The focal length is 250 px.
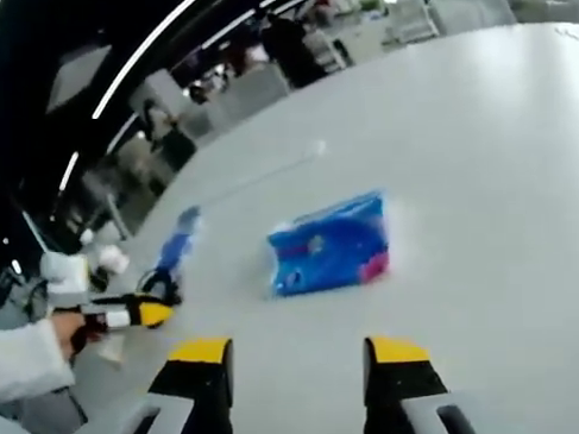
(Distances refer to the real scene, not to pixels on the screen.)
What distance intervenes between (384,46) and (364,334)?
3237 mm

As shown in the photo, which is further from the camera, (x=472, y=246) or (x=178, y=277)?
(x=178, y=277)

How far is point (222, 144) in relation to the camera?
0.931 meters

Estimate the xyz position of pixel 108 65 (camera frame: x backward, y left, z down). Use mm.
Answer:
(-2779, 2977, -2523)

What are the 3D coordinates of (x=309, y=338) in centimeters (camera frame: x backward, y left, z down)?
(-20.6, -1.8, 10.8)

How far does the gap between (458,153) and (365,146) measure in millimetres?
152

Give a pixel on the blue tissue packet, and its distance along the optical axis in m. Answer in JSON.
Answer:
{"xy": [328, 245], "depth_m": 0.255}

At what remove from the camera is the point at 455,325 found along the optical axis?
14.3 cm

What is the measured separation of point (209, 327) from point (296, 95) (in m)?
0.842

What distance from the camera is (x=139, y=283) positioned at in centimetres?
46.3

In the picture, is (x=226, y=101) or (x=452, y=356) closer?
(x=452, y=356)

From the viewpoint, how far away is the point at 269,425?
0.520 ft

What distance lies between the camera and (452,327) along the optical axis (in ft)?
0.472

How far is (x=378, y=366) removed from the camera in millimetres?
74

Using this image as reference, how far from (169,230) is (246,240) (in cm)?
34.7

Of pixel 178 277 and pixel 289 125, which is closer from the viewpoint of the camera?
pixel 178 277

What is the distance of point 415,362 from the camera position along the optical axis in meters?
0.073

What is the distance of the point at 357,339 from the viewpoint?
0.598 ft
